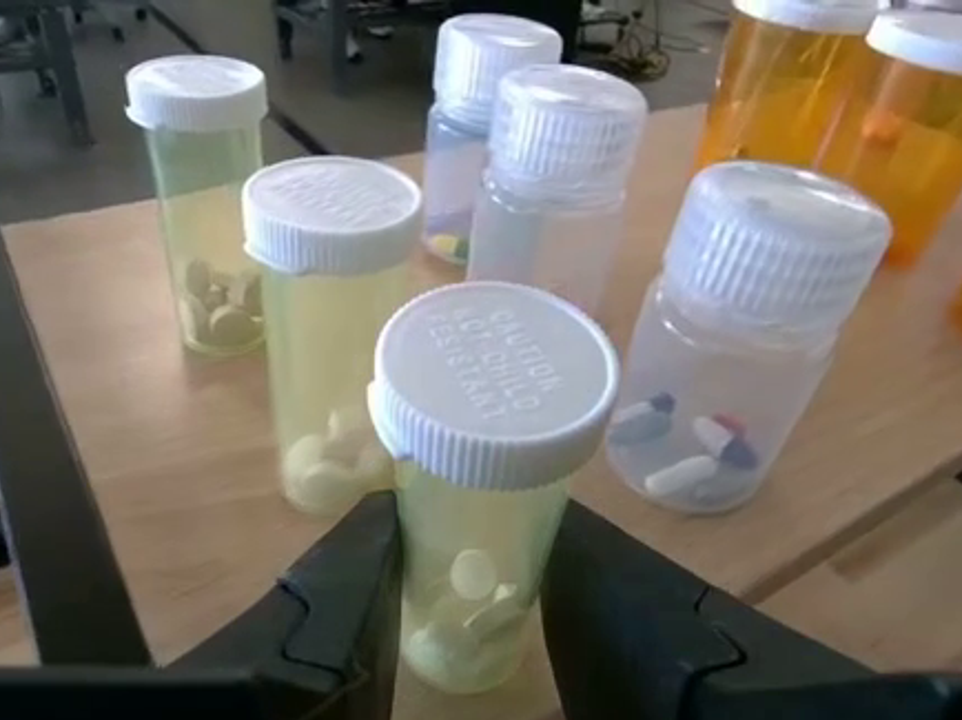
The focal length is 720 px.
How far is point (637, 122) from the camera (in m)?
0.15
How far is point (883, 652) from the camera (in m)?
0.29
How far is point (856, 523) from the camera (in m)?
0.15
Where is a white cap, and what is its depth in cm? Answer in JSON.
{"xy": [490, 395], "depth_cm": 6.8}
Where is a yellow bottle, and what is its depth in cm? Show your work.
Position in the image: (796, 45)
Edges: (720, 69), (841, 99)
Size in pixels = sqrt((841 - 720)^2 + (99 - 69)^2) = 125 px
Physical size ≈ 4.0 cm
Depth = focal length * physical size / size in pixels = 720 * 4.0 / 125 = 23.0 cm
